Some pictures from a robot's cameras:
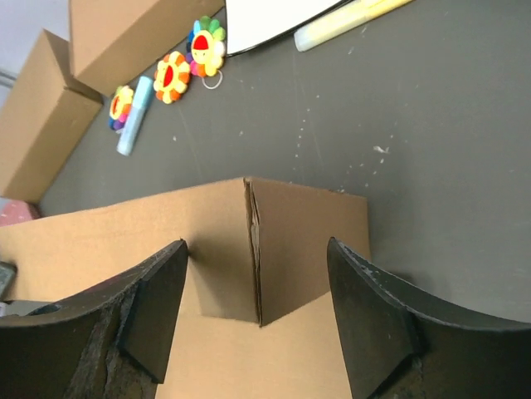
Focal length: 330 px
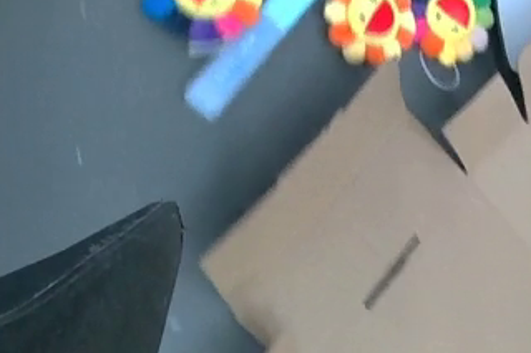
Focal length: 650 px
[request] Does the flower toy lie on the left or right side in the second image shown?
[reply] Right.
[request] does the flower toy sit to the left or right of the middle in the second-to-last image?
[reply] Left.
